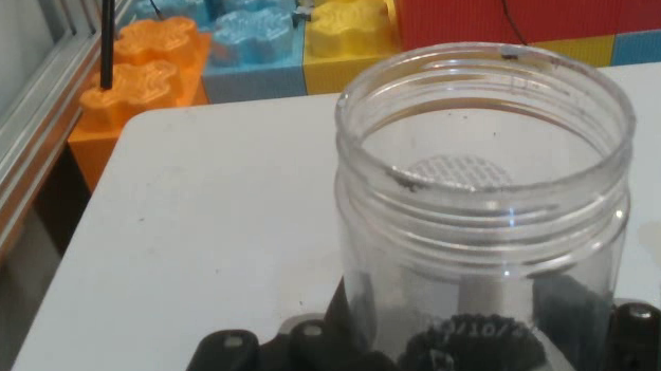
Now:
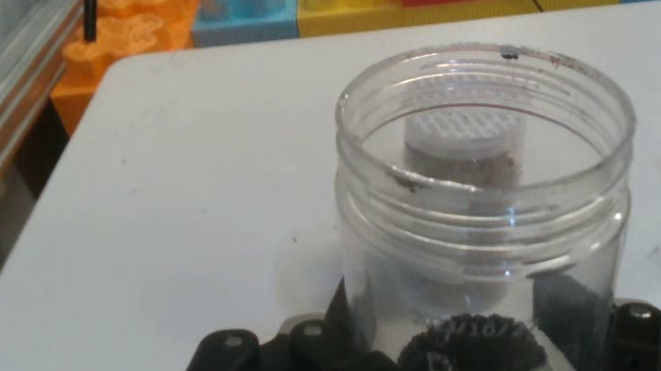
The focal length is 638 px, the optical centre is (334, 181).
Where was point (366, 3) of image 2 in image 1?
[369, 51]
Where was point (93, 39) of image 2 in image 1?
[109, 87]
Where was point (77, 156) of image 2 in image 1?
[99, 213]
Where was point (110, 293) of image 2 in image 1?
[132, 352]
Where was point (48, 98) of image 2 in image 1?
[65, 143]
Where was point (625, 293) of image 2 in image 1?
hidden
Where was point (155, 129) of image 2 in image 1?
[172, 186]
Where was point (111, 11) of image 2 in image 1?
[126, 57]
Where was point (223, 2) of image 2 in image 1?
[233, 49]
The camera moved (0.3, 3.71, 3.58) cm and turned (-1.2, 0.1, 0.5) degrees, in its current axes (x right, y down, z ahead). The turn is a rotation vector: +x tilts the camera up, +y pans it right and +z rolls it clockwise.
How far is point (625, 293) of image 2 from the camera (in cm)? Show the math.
Match in image 1: hidden, so can't triangulate
Estimated depth ≈ 35.8 cm
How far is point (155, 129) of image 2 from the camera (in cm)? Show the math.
Match in image 1: (172, 186)
Lens distortion: small
Corrected for the turn = (172, 186) rotated by (1.2, -0.1, -0.5) degrees = (171, 174)
Disparity in y = 174 - 129 = 45 px
Pixels from centre = 174 - 181 = -7 px
Depth = (focal length * move down - pixels from centre * move ahead) / disparity = (638 * 3.71 - (-7) * 3.58) / 45 = (2366.98 - (-25.06)) / 45 = 2392.04 / 45 = 53.2 cm
